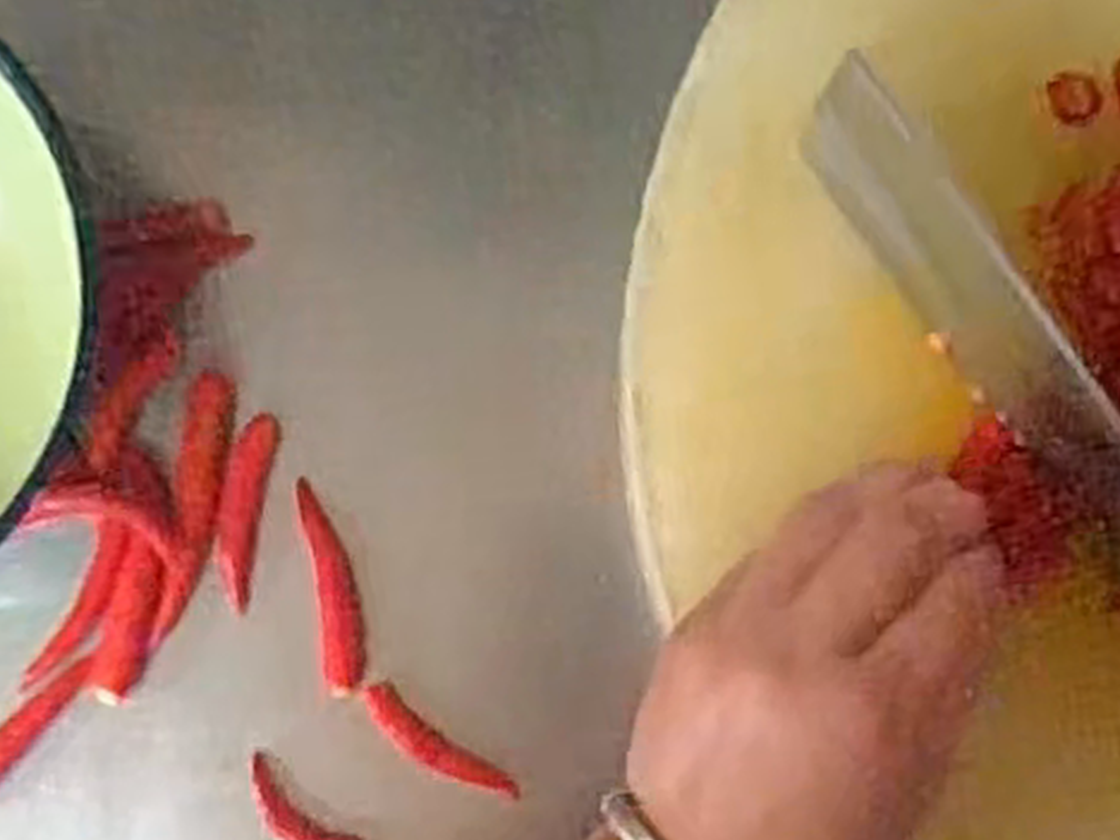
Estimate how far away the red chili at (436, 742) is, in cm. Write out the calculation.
Edge pixels: (366, 685), (515, 800)
Actual size ~ 5.8 cm
Size in the image = sqrt((515 - 366)**2 + (800 - 685)**2) = 188 px
Focal length ~ 1500 px
Depth = focal length * actual size / size in the image = 1500 * 5.8 / 188 = 46.3 cm
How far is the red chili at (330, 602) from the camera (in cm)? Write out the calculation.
Edge pixels: (309, 482), (343, 697)
Actual size ~ 6.7 cm
Size in the image = sqrt((343 - 309)**2 + (697 - 482)**2) = 218 px
Depth = focal length * actual size / size in the image = 1500 * 6.7 / 218 = 46.1 cm
